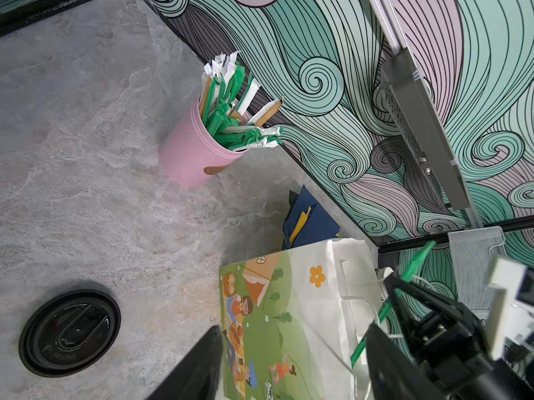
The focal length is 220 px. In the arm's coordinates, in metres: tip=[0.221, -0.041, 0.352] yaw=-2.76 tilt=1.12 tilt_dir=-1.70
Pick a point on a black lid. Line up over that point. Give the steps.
Black lid: at (69, 334)
Spot straight below the gripper: (119, 325)
Gap right in the picture: about -0.048 m
Gap up in the picture: about -0.008 m
Picture right, in the arm's axes = (cos(yaw), sin(yaw)) = (cos(-2.76), sin(-2.76)) = (-0.928, -0.372)
Picture up, in the arm's axes = (-sin(yaw), cos(yaw)) = (0.372, -0.928)
Move = gap right * picture right + gap up * picture up = -0.048 * (-0.928, -0.372) + (-0.008) * (0.372, -0.928) = (0.042, 0.025) m
New position = tip + move = (0.221, -0.041) + (0.042, 0.025) = (0.263, -0.016) m
Length of the move = sqrt(0.042^2 + 0.025^2) = 0.049 m
Lined up already (within 0.02 m)? 0.049 >= 0.02, so no
